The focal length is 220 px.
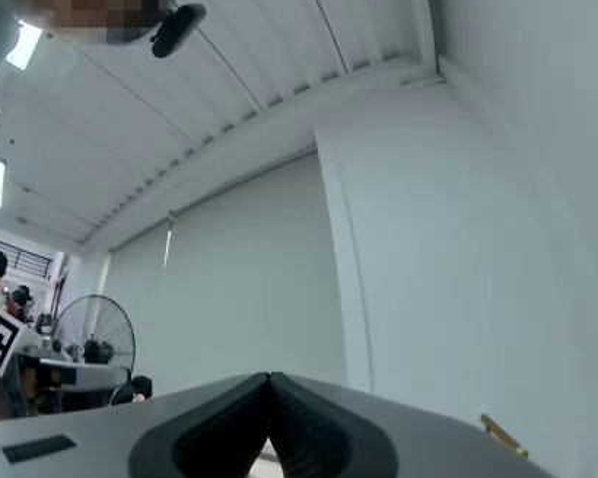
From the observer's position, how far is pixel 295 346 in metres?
1.10

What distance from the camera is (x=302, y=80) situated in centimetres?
147.6

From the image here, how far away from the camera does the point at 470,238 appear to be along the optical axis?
81.8cm

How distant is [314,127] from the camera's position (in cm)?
146.5

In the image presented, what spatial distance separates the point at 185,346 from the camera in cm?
140.8

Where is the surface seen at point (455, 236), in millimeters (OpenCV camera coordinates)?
(657, -26, 848)

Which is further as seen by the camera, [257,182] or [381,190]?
[257,182]

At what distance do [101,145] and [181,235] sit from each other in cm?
118.6

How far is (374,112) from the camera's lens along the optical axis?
129.6cm

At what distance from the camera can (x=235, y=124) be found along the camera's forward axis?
1736 mm

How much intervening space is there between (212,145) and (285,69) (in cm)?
84.3

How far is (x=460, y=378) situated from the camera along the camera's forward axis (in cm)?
63.3

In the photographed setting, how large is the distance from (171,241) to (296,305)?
58.69 inches

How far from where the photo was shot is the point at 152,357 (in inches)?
60.06

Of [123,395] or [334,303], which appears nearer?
[334,303]

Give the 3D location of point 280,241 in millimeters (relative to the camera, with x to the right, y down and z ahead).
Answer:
(-115, 12, 1409)

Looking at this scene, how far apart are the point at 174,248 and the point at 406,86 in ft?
7.35

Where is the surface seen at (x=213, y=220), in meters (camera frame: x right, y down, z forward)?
(-0.707, -0.165, 1.769)

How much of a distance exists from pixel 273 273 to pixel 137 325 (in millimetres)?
1625

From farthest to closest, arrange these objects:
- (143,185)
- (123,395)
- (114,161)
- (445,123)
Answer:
(143,185) > (114,161) > (123,395) > (445,123)

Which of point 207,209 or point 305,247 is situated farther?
point 207,209

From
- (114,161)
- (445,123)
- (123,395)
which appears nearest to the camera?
(445,123)

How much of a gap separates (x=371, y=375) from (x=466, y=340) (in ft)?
1.28
